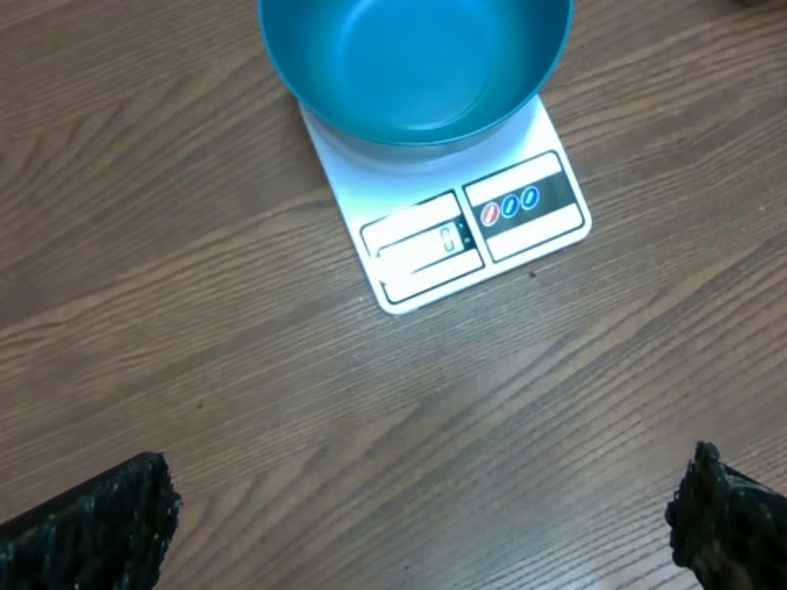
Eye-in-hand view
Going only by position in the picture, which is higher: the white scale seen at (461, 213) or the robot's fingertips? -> the white scale seen at (461, 213)
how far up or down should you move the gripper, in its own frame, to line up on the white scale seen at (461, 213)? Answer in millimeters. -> down 33mm
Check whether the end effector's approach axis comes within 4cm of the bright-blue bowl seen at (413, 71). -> no
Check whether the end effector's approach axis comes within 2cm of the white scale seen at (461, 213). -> no
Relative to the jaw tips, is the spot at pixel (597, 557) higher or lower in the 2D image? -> lower
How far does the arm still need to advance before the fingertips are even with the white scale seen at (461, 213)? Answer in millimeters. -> ~267mm
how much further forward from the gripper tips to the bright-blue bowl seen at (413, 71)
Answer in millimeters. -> ~301mm
